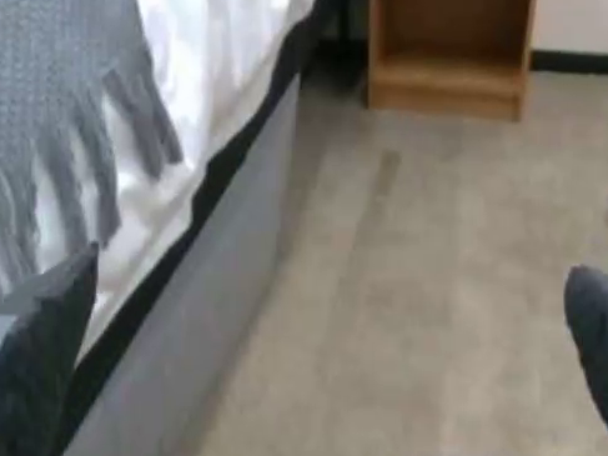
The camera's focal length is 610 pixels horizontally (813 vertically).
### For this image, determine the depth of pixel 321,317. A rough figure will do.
41 in

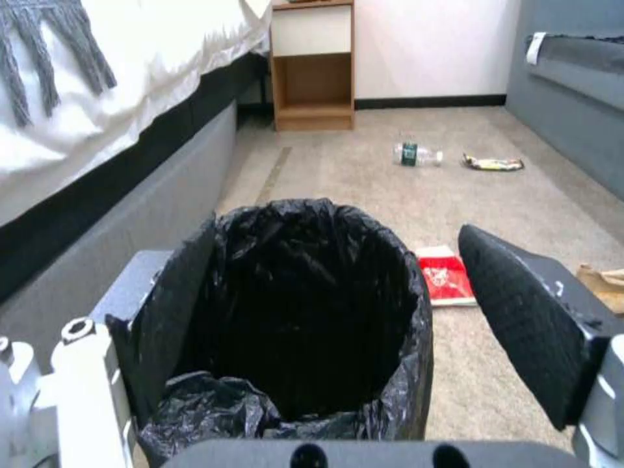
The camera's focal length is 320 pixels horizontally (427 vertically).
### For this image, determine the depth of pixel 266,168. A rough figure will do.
50 in

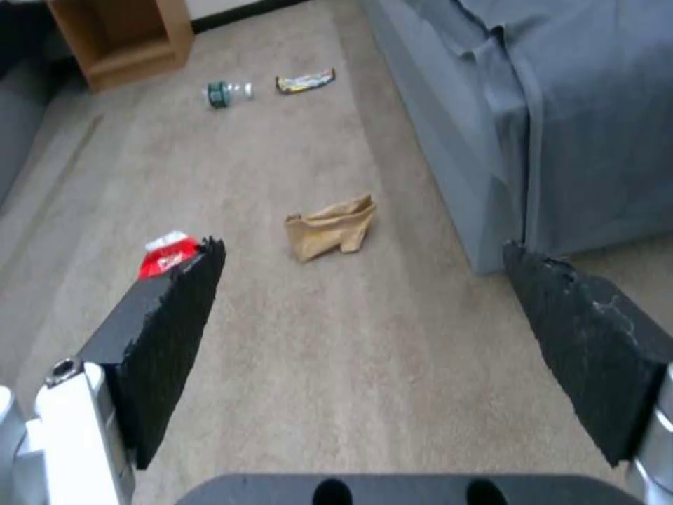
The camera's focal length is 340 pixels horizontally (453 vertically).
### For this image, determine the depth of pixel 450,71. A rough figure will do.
21 in

